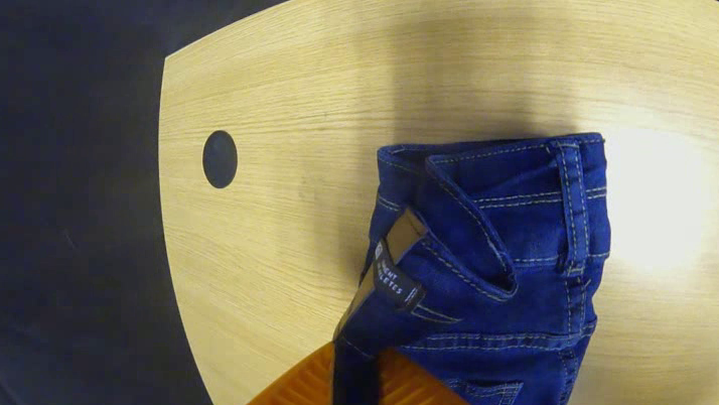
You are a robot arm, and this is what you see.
Distance of the spot at (482, 91) from the lens?
(1) 15.1 centimetres
(2) 3.5 centimetres
(3) 7.3 centimetres
(4) 1.7 centimetres
1
What's farther from the viewpoint: the table near (306, 71) or the waist near (497, 242)?
(1) the table
(2) the waist
1
checking depth order, the spot at (117, 45) or the spot at (467, 281) nearer the camera?
(1) the spot at (467, 281)
(2) the spot at (117, 45)
1
